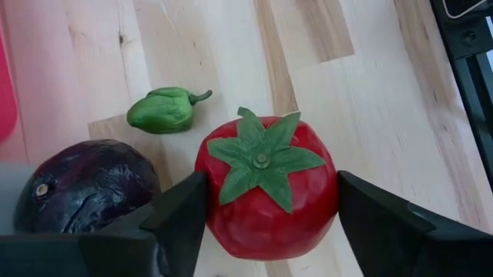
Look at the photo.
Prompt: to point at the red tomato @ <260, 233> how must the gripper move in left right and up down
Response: 0.6 cm left, 0.7 cm down.

